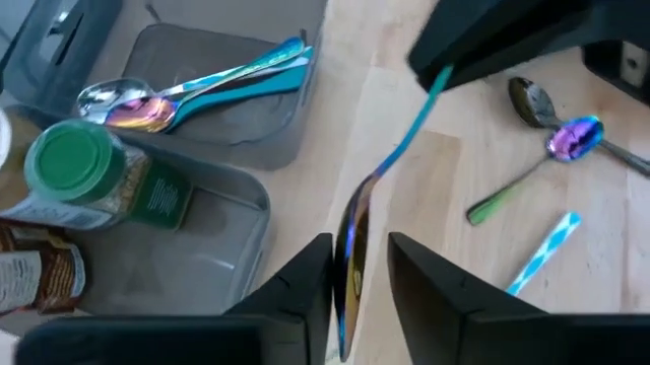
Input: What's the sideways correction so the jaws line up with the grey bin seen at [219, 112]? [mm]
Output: left: 106 millimeters
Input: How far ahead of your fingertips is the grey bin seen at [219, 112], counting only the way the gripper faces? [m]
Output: approx. 0.199 meters
